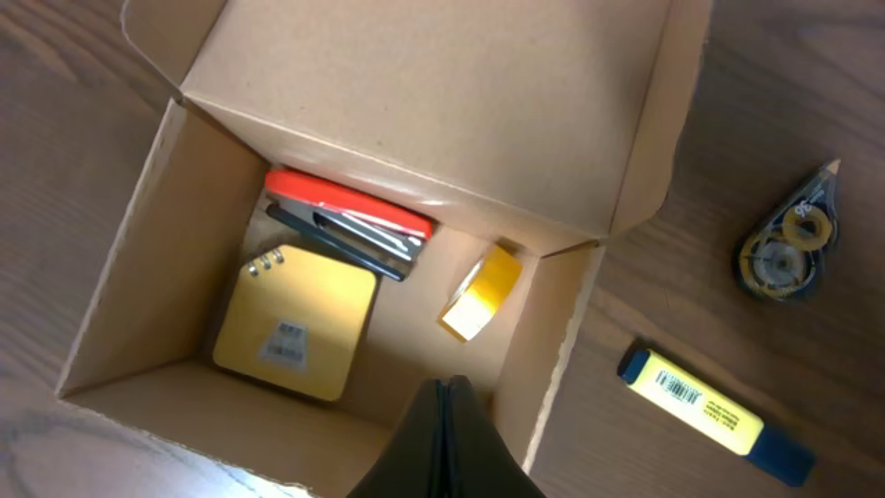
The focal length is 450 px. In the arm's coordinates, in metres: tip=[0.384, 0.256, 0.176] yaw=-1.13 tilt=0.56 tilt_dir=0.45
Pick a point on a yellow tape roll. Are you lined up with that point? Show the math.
Yellow tape roll: pixel (487, 285)
Going straight down, the gripper lands at: (441, 341)
Offset right in the picture ~ 0.024 m
Offset up in the picture ~ 0.033 m
Picture right, in the arm's axes = (cos(yaw), sin(yaw)) = (cos(-1.13), sin(-1.13)) = (0.427, -0.904)
Picture up, in the arm's axes = (-sin(yaw), cos(yaw)) = (0.904, 0.427)
Move = offset right * picture right + offset up * picture up = 0.024 * (0.427, -0.904) + 0.033 * (0.904, 0.427) = (0.040, -0.008) m
Target = tip + move = (0.384, 0.256) + (0.040, -0.008) = (0.424, 0.248) m
Length of the move = sqrt(0.040**2 + (-0.008)**2) = 0.041 m
Lined up (within 0.02 m)? 0.041 >= 0.02, so no
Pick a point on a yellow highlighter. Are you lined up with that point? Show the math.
Yellow highlighter: pixel (668, 386)
Going straight down, the gripper lands at: (441, 341)
Offset right in the picture ~ 0.133 m
Offset up in the picture ~ -0.024 m
Picture right, in the arm's axes = (cos(yaw), sin(yaw)) = (cos(-1.13), sin(-1.13)) = (0.427, -0.904)
Picture up, in the arm's axes = (-sin(yaw), cos(yaw)) = (0.904, 0.427)
Move = offset right * picture right + offset up * picture up = 0.133 * (0.427, -0.904) + (-0.024) * (0.904, 0.427) = (0.035, -0.130) m
Target = tip + move = (0.384, 0.256) + (0.035, -0.130) = (0.419, 0.126) m
Length of the move = sqrt(0.035**2 + (-0.130)**2) = 0.135 m
Lined up (within 0.02 m)? 0.135 >= 0.02, so no
